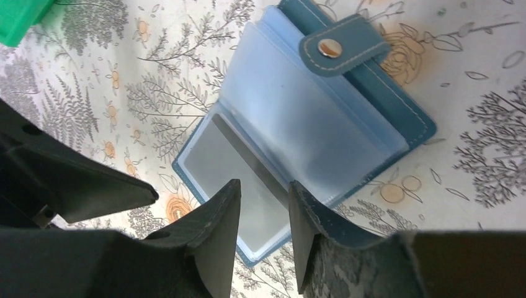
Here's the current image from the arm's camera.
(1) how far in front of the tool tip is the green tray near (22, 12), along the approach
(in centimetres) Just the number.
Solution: 18
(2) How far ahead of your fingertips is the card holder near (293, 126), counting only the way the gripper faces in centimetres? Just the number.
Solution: 2
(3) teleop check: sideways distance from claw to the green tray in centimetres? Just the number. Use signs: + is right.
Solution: -23
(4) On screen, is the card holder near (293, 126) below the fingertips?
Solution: no
